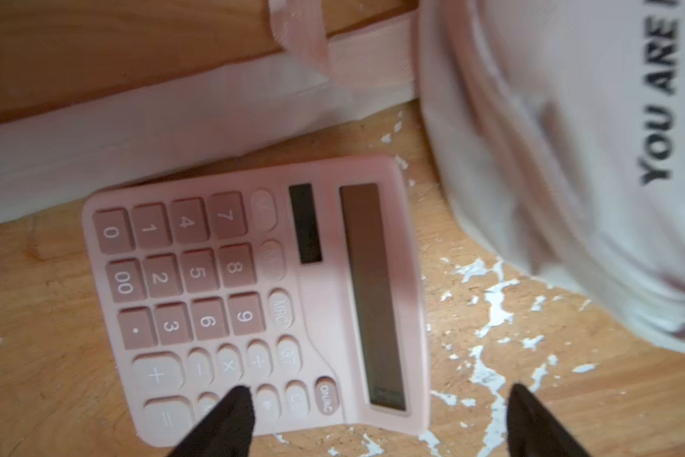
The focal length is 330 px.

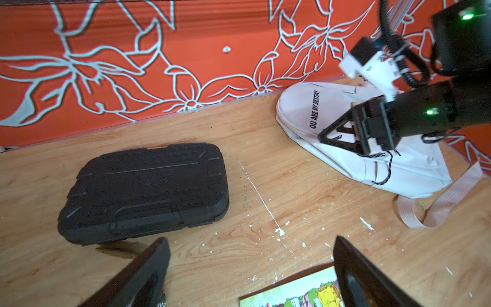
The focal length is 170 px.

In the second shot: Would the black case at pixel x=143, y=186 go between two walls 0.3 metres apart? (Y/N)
Y
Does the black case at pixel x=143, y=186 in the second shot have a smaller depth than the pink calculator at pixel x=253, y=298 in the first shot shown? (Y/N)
N
